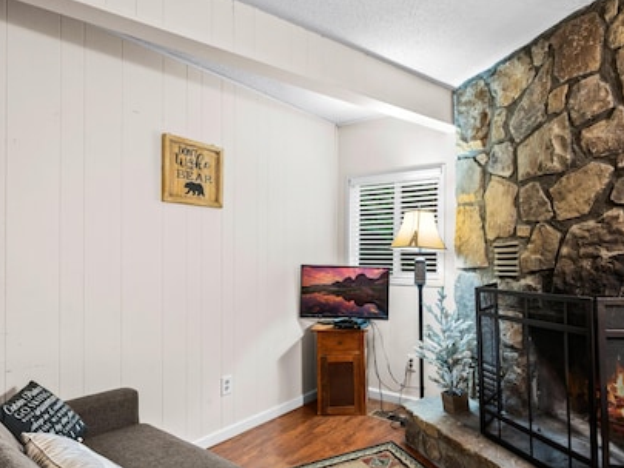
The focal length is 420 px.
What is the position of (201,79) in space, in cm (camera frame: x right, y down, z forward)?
(-71, -102, 305)

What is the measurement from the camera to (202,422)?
9.51 feet

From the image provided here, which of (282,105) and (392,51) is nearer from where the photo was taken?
(392,51)

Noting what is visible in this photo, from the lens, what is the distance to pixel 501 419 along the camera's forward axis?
2.14m

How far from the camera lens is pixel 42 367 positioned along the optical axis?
2.28 meters

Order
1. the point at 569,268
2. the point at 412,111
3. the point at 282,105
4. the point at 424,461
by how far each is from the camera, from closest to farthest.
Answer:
the point at 569,268, the point at 424,461, the point at 412,111, the point at 282,105

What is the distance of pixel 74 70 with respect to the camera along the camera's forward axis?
8.14 feet

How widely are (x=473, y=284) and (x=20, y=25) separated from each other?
2980 millimetres

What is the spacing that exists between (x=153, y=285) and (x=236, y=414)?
115 centimetres

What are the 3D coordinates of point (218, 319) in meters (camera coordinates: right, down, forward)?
(-0.64, 0.62, 3.06)

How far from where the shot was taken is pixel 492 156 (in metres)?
2.86

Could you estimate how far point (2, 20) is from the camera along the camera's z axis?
2.26m

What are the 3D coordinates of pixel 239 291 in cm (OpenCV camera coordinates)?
(-52, 44, 322)

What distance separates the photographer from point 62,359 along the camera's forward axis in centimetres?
234

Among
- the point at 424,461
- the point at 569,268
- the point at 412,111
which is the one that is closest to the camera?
the point at 569,268

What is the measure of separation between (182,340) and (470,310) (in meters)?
2.03

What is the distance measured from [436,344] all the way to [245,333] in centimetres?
143

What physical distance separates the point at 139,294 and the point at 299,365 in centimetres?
155

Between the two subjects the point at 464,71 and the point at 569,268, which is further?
the point at 464,71

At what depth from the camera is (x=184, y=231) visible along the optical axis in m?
2.92

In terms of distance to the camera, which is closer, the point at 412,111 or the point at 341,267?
the point at 412,111

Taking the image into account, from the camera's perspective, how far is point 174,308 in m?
2.83

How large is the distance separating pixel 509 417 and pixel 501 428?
0.09 m
